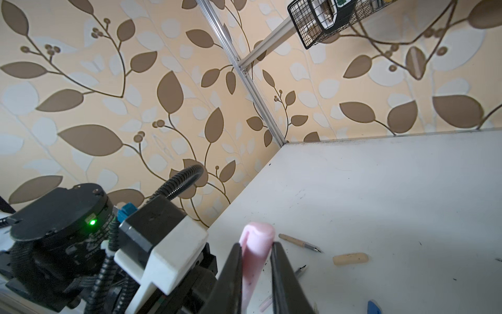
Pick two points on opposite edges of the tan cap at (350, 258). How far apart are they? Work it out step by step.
Actual size: about 6.1 cm
Endpoints: (333, 261), (368, 256)
Size in pixels = sqrt((368 - 333)^2 + (261 - 256)^2) = 35 px
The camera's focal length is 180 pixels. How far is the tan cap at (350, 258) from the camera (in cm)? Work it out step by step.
Depth = focal length * actual size / size in pixels = 180 * 6.1 / 35 = 31.4 cm
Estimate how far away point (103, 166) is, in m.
0.585
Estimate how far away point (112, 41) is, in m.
0.596
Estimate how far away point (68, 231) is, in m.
0.132
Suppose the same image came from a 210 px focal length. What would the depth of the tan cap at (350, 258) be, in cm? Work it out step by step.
Depth = focal length * actual size / size in pixels = 210 * 6.1 / 35 = 36.6 cm
